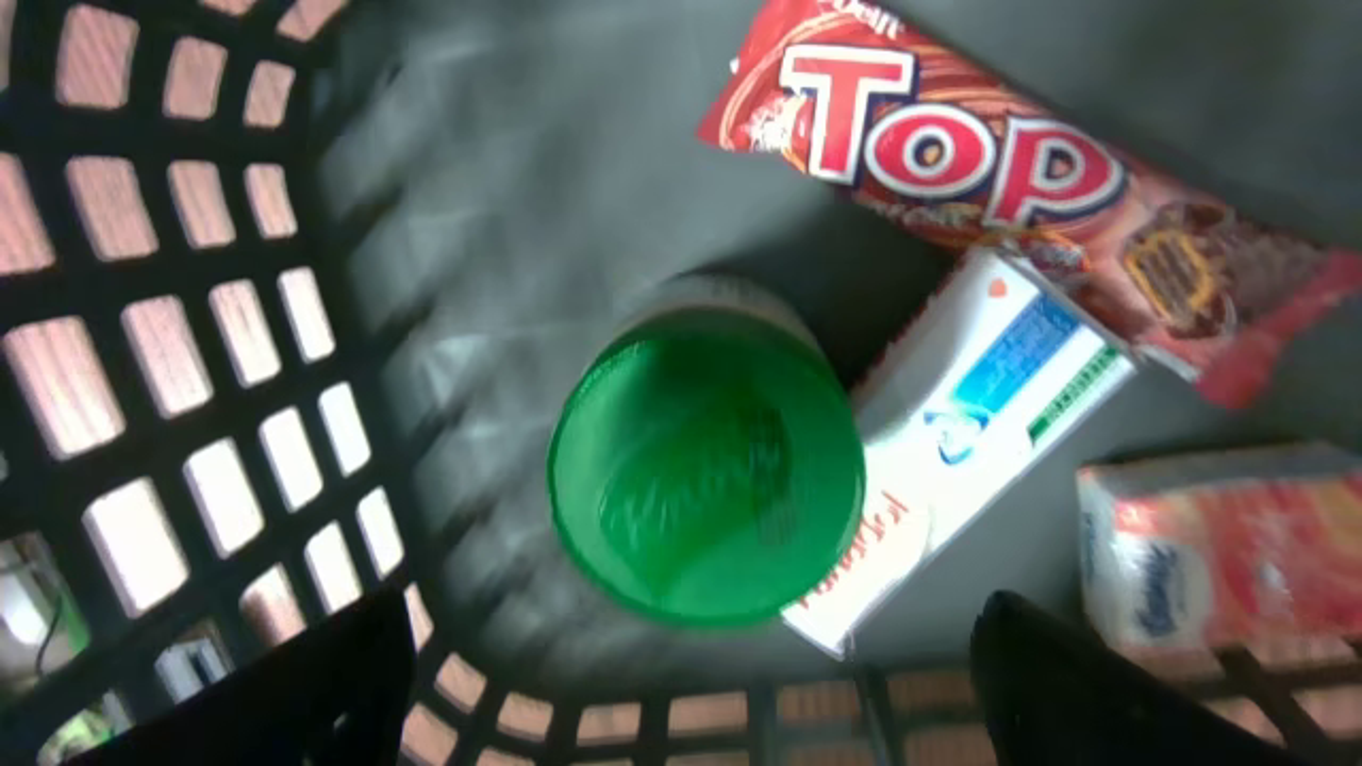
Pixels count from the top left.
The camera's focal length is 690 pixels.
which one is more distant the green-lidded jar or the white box The white box.
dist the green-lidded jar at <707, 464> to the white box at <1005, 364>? ~96 mm.
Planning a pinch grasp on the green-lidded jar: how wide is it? ~66 mm.
